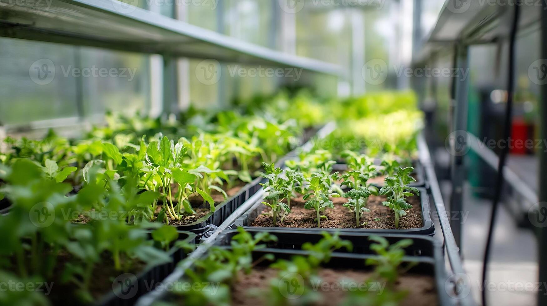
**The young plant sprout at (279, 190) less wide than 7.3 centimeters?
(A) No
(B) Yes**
B

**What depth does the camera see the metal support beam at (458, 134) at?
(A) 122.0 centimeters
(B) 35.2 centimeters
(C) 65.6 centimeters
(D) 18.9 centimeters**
A

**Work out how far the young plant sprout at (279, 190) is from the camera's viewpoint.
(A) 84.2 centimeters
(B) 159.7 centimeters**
A

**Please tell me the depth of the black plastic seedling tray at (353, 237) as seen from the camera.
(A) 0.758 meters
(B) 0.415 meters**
A

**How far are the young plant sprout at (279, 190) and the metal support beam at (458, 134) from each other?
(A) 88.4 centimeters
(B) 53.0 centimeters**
B

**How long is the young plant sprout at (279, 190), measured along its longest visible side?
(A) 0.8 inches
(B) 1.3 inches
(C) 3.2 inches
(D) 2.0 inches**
C

